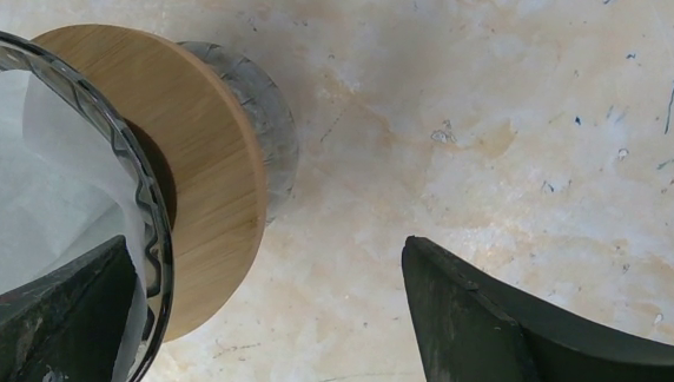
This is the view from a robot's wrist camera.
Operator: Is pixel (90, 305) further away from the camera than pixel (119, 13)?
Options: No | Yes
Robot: No
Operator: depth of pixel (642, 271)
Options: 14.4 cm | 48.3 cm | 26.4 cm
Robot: 26.4 cm
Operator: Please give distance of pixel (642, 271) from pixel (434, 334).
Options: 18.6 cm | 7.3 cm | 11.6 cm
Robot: 18.6 cm
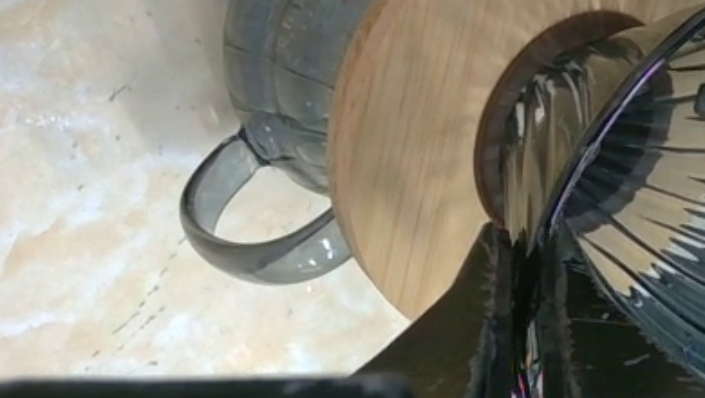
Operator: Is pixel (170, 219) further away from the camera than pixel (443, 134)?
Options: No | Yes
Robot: Yes
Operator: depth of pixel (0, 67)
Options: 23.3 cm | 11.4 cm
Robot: 23.3 cm
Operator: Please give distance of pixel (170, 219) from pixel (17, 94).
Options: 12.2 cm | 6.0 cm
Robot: 6.0 cm
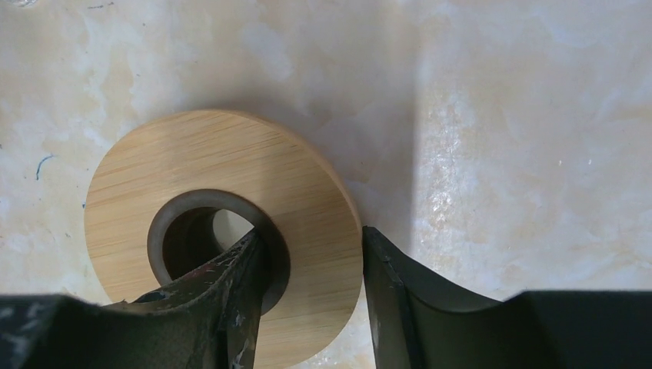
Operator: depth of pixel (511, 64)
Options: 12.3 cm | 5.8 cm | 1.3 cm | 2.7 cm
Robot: 12.3 cm
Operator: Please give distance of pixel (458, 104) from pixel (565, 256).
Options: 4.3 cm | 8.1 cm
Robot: 8.1 cm
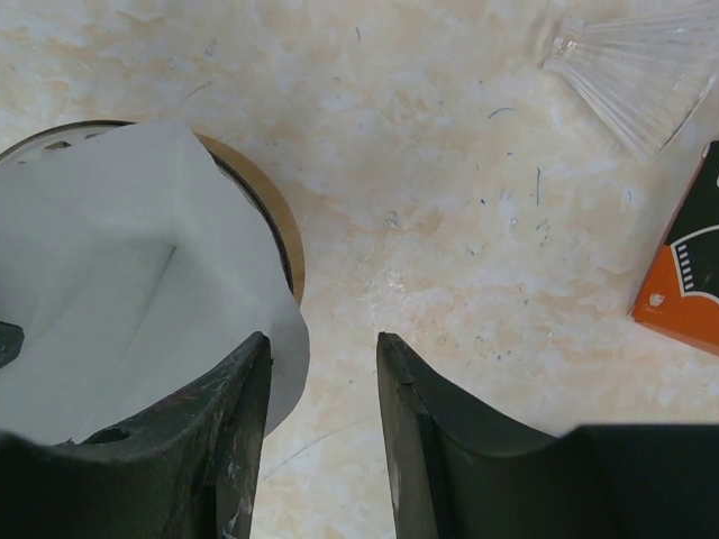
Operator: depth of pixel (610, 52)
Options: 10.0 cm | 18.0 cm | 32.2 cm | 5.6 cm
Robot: 32.2 cm
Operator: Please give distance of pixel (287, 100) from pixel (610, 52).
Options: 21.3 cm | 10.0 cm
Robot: 21.3 cm
